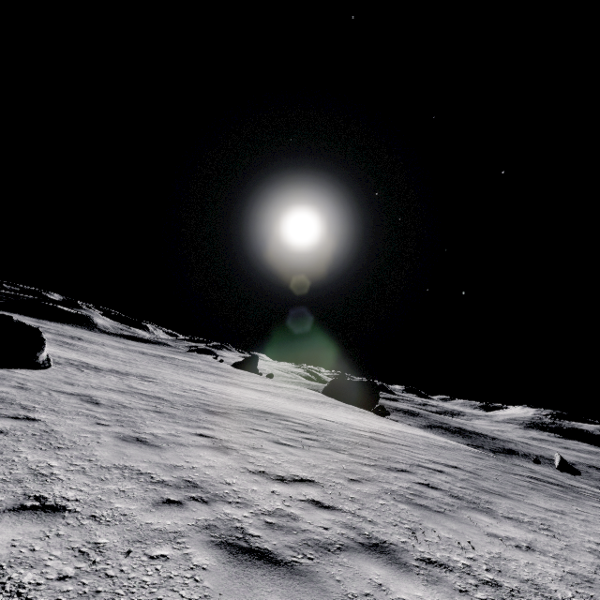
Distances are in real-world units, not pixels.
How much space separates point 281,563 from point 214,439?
503cm

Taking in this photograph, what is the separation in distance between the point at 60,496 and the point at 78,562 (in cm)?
133

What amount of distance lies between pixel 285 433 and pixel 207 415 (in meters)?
2.96

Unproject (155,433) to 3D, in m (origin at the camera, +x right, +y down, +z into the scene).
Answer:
(-3.40, 3.14, 7.04)

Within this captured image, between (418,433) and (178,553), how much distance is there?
26.6 metres

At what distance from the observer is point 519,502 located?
8.20 metres

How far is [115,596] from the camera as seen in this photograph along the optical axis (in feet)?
7.55

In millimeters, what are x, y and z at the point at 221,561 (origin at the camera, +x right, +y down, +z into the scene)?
(-778, 2594, 2980)

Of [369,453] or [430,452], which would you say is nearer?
[369,453]

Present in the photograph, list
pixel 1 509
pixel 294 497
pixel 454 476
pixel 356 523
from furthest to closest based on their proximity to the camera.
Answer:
pixel 454 476
pixel 294 497
pixel 356 523
pixel 1 509

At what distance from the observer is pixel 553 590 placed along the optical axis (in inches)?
149

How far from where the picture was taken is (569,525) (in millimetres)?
7008

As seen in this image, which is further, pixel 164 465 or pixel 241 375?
pixel 241 375

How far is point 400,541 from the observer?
4207 mm

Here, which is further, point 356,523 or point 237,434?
point 237,434

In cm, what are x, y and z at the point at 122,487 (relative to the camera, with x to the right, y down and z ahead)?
(-239, 253, 403)

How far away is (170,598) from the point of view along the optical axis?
2.39 m

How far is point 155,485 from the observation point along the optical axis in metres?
4.32

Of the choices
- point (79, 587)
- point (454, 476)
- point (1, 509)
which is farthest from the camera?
point (454, 476)

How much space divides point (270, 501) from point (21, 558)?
117 inches

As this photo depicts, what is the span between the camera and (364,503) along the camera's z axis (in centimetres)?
531

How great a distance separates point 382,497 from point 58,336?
64.6 meters

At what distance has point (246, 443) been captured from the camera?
7.88 m
